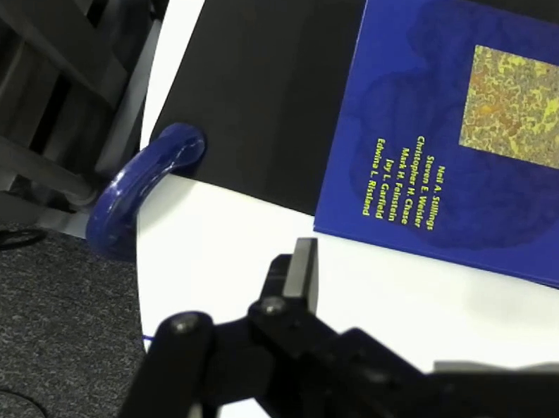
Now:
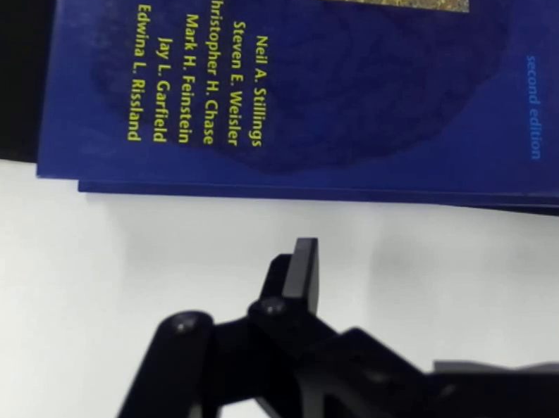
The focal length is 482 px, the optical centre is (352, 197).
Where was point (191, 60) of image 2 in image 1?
[401, 174]
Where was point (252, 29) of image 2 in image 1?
[437, 162]
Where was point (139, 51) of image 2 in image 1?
[375, 165]
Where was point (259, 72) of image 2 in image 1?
[437, 187]
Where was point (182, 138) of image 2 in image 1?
[390, 218]
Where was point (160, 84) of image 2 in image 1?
[383, 185]
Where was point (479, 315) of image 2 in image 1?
[535, 355]
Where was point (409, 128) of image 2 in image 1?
[517, 234]
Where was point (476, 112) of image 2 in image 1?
[558, 231]
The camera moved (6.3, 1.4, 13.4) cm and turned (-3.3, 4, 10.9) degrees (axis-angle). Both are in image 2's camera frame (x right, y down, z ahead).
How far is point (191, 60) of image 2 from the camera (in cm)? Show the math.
In image 1: (401, 174)
Lens distortion: small
Without the rotation = (401, 174) rotated by (3.3, -4, -10.9) degrees = (360, 141)
Parallax in x = 360 − 191 = 169 px
Pixels from centre = 360 − 352 = 8 px
Depth = (focal length × move right − pixels from centre × move ahead) / parallax = (482 × 6.3 − 8 × 13.4) / 169 = (3036.6 − 107.2) / 169 = 2929.4 / 169 = 17.3 cm
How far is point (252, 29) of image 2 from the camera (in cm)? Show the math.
In image 1: (437, 162)
Lens distortion: small
Without the rotation = (437, 162) rotated by (3.3, -4, -10.9) degrees = (393, 122)
Parallax in x = 393 − 252 = 141 px
Pixels from centre = 393 − 352 = 41 px
Depth = (focal length × move right − pixels from centre × move ahead) / parallax = (482 × 6.3 − 41 × 13.4) / 141 = (3036.6 − 549.4) / 141 = 2487.2 / 141 = 17.6 cm
